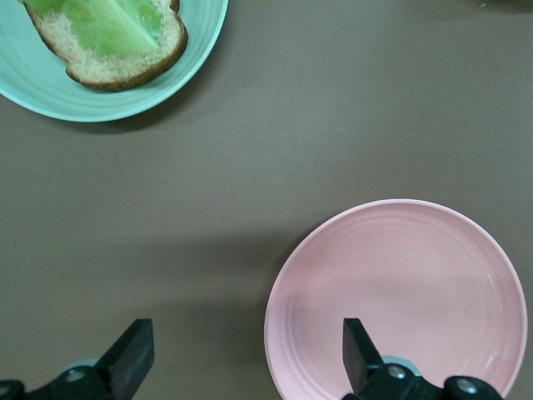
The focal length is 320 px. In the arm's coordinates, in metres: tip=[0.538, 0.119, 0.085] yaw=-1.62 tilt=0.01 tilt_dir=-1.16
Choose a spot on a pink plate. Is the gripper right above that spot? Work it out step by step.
Pink plate: at (410, 267)
Where the gripper would land: (255, 271)
Offset right in the picture ≈ 0.124 m
Offset up in the picture ≈ 0.001 m
Picture right, in the arm's axes = (cos(yaw), sin(yaw)) = (cos(-1.62), sin(-1.62)) = (-0.049, -0.999)
Picture up, in the arm's axes = (-sin(yaw), cos(yaw)) = (0.999, -0.049)
Move = offset right × picture right + offset up × picture up = 0.124 × (-0.049, -0.999) + 0.001 × (0.999, -0.049) = (-0.005, -0.124) m
Goal = tip + move = (0.538, 0.119) + (-0.005, -0.124) = (0.533, -0.005) m
Distance to move = √((-0.005)² + (-0.124)²) = 0.124 m
Lined up (within 0.02 m)? 0.124 ≥ 0.02, so no
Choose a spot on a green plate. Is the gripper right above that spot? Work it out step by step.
Green plate: at (34, 79)
Where the gripper would land: (255, 271)
Offset right in the picture ≈ -0.160 m
Offset up in the picture ≈ 0.151 m
Picture right, in the arm's axes = (cos(yaw), sin(yaw)) = (cos(-1.62), sin(-1.62)) = (-0.049, -0.999)
Picture up, in the arm's axes = (-sin(yaw), cos(yaw)) = (0.999, -0.049)
Move = offset right × picture right + offset up × picture up = -0.160 × (-0.049, -0.999) + 0.151 × (0.999, -0.049) = (0.159, 0.152) m
Goal = tip + move = (0.538, 0.119) + (0.159, 0.152) = (0.697, 0.271) m
Distance to move = √(0.159² + 0.152²) = 0.220 m
Lined up (within 0.02 m)? 0.220 ≥ 0.02, so no
